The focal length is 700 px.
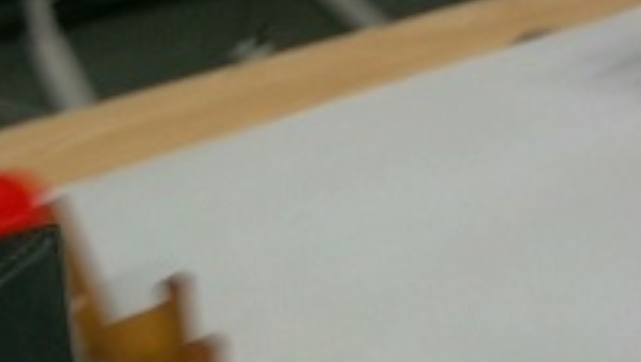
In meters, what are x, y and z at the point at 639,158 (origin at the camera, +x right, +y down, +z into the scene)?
(0.188, -0.013, 0.404)

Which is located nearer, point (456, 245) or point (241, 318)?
point (241, 318)

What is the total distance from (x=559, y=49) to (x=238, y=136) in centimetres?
24.4

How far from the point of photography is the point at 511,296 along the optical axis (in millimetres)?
321

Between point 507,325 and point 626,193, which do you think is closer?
point 507,325

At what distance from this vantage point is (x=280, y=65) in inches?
20.27

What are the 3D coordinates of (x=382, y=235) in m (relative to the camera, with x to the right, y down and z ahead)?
(0.032, 0.028, 0.351)

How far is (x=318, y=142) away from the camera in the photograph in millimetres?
409

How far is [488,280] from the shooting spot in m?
0.329

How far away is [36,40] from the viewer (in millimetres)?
1669

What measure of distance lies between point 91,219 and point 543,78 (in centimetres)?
30.2

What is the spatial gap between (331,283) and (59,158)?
0.202 m

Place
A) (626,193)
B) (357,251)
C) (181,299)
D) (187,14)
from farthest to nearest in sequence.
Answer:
(187,14)
(626,193)
(357,251)
(181,299)

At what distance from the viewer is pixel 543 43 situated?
1.664 feet

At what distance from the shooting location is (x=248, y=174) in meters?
0.386

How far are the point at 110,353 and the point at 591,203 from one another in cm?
25.7

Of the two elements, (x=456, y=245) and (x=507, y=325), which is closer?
(x=507, y=325)

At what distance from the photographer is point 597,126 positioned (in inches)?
16.86

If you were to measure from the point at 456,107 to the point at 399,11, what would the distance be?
4.940ft

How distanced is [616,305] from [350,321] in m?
0.125

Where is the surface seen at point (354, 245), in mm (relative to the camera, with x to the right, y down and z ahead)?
(17, 32, 345)

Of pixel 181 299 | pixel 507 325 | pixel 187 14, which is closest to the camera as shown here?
pixel 181 299

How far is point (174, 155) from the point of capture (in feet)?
1.305
